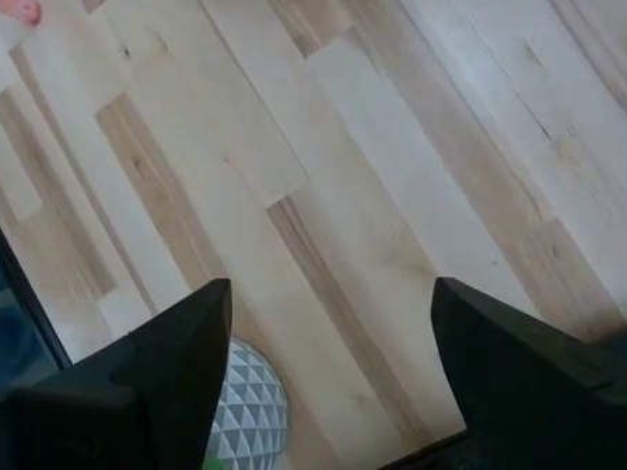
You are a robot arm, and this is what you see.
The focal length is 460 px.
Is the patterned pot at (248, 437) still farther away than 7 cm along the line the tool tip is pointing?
yes
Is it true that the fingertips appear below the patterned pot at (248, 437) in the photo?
no
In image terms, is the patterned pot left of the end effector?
yes
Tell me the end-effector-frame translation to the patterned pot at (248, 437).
left: 3.8 cm, down: 16.5 cm, forward: 11.7 cm
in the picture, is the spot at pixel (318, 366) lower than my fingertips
yes
